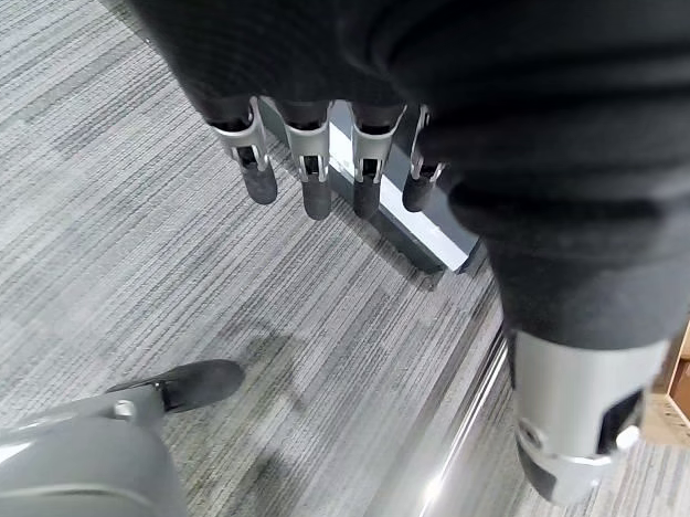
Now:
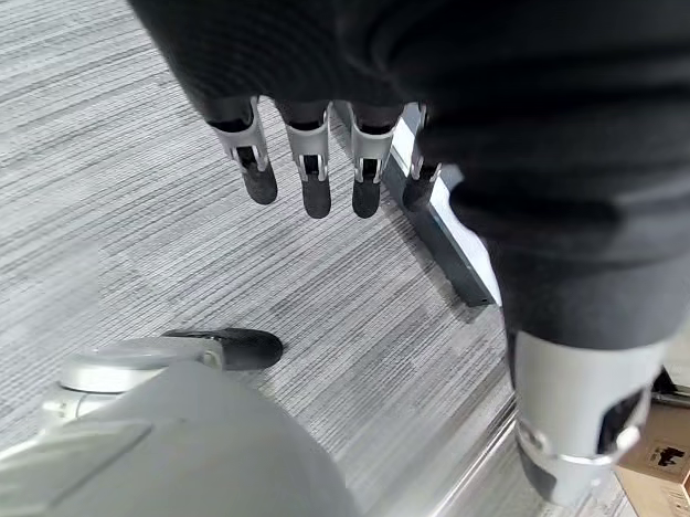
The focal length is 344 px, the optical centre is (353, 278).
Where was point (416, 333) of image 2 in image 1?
[380, 315]
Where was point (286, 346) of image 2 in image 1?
[245, 367]
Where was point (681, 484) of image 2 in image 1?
[667, 395]
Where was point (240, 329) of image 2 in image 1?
[189, 365]
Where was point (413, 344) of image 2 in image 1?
[379, 327]
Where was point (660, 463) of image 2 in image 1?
hidden
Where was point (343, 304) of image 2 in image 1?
[297, 307]
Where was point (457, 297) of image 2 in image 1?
[414, 268]
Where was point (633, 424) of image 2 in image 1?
on the gripper
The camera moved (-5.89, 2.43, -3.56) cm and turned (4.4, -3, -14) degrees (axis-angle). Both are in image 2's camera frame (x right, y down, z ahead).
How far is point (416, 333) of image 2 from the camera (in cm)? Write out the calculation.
Same point in image 1: (380, 315)
Lens distortion: small
With the camera's turn undone = (380, 315) rotated by (-4.4, 3, 14) degrees = (385, 350)
Shift in x = 385 - 416 = -31 px
Pixels from centre = 385 - 353 = 32 px
Depth = (focal length × move right - pixels from centre × move ahead) / shift = (344 × (-5.89) - 32 × (-3.56)) / (-31) = (-2026.16 - (-113.92)) / (-31) = -1912.24 / (-31) = 61.7 cm
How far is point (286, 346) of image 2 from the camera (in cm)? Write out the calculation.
Same point in image 1: (245, 367)
Lens distortion: small
With the camera's turn undone = (245, 367) rotated by (-4.4, 3, 14) degrees = (241, 367)
Shift in x = 241 - 286 = -45 px
Pixels from centre = 241 - 353 = -112 px
Depth = (focal length × move right - pixels from centre × move ahead) / shift = (344 × (-5.89) - (-112) × (-3.56)) / (-45) = (-2026.16 - 398.72) / (-45) = -2424.88 / (-45) = 53.9 cm
